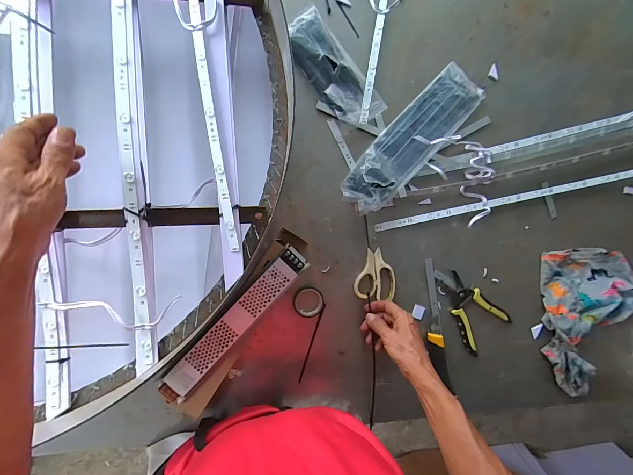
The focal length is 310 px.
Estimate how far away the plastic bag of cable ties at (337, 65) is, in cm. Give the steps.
Opposite edges: (296, 16), (371, 119)
Real size ≈ 22.4 cm
Apparent size = √((371 - 296)² + (119 - 16)²) = 127 px
Distance from the camera = focal length × real size / apparent size = 310 × 22.4 / 127 = 54.7 cm
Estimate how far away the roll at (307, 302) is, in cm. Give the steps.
Opposite edges: (292, 303), (325, 303)
Real size ≈ 5.8 cm
Apparent size = 325 - 292 = 33 px
Distance from the camera = focal length × real size / apparent size = 310 × 5.8 / 33 = 54.5 cm
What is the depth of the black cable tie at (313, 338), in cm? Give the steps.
Opposite edges: (324, 303), (298, 383)
Real size ≈ 15.2 cm
Apparent size = √((324 - 298)² + (383 - 303)²) = 84 px
Distance from the camera = focal length × real size / apparent size = 310 × 15.2 / 84 = 56.1 cm
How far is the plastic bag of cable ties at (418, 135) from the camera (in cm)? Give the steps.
Opposite edges: (470, 80), (352, 200)
Real size ≈ 30.8 cm
Apparent size = √((470 - 352)² + (200 - 80)²) = 168 px
Distance from the camera = focal length × real size / apparent size = 310 × 30.8 / 168 = 56.8 cm
